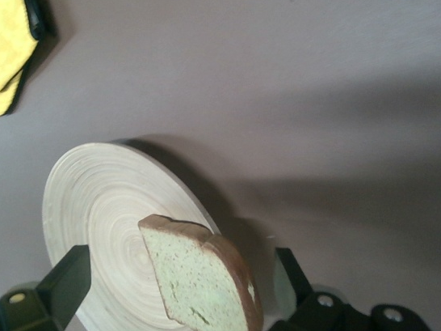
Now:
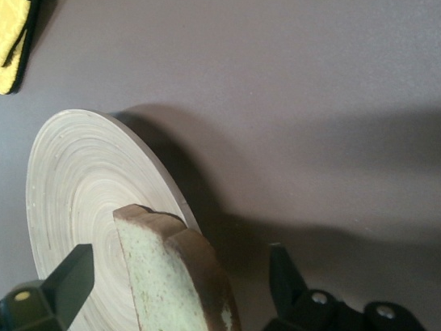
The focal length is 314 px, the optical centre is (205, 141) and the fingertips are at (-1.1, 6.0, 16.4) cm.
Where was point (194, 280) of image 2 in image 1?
[228, 269]
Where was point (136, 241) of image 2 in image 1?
[166, 245]
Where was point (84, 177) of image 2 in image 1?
[101, 194]
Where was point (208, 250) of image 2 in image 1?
[234, 248]
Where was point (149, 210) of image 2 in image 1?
[170, 219]
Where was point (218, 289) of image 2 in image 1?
[244, 273]
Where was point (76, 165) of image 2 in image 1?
[94, 184]
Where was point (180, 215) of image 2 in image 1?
[205, 224]
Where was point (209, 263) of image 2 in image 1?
[236, 257]
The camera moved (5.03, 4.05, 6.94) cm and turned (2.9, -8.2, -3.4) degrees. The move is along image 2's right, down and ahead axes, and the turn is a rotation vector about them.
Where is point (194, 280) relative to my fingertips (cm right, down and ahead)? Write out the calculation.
Match in image 1: (228, 269)
Lens distortion: small
Without the rotation = (228, 269) rotated by (-2.9, 8.2, 3.4) degrees = (266, 293)
Disparity in x = 266 - 194 = 72 px
Pixels from centre = 266 - 205 = 61 px
Depth = (focal length · move right - pixels from centre · move ahead) / disparity = (314 · 5.03 - 61 · 6.94) / 72 = (1579.42 - 423.34) / 72 = 1156.08 / 72 = 16.1 cm
Right of the camera = (x - centre x) · depth / focal length = (194 - 205) · 16.1 / 314 = -0.6 cm
Down from the camera = (y - centre y) · depth / focal length = (280 - 141) · 16.1 / 314 = 7.1 cm
From the fingertips = (right, down, depth) - fingertips = (-0.6, 7.1, 16.1) - (-1.1, 6.0, 16.4) = (0.5, 1.1, -0.3) cm
Between the fingers? maybe
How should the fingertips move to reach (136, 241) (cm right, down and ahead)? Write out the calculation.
Match in image 1: (166, 245)
Lens distortion: small
Without the rotation = (166, 245) rotated by (-2.9, 8.2, 3.4) degrees = (204, 261)
Disparity in x = 204 - 136 = 68 px
Pixels from centre = 204 - 205 = -1 px
Depth = (focal length · move right - pixels from centre · move ahead) / disparity = (314 · 5.03 - (-1) · 6.94) / 68 = (1579.42 - (-6.94)) / 68 = 1586.36 / 68 = 23.3 cm
Right of the camera = (x - centre x) · depth / focal length = (136 - 205) · 23.3 / 314 = -5.1 cm
Down from the camera = (y - centre y) · depth / focal length = (241 - 141) · 23.3 / 314 = 7.4 cm
From the fingertips = (right, down, depth) - fingertips = (-5.1, 7.4, 23.3) - (-1.1, 6.0, 16.4) = (-4.0, 1.4, 6.9) cm
Between the fingers? no
